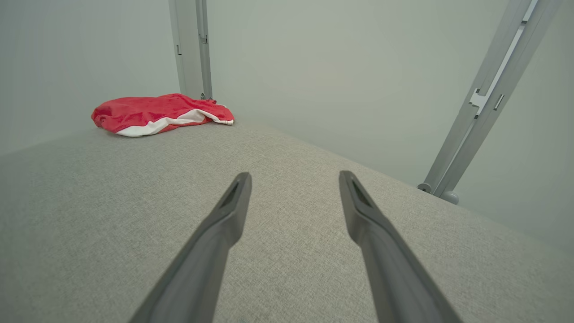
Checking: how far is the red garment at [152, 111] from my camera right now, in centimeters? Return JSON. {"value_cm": 48.3}
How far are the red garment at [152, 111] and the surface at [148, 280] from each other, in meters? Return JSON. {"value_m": 0.400}
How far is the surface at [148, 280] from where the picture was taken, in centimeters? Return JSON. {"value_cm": 19.1}
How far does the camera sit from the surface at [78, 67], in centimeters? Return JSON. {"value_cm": 68.2}
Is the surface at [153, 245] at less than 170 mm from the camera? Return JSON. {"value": false}
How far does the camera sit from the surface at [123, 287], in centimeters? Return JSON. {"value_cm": 18.6}
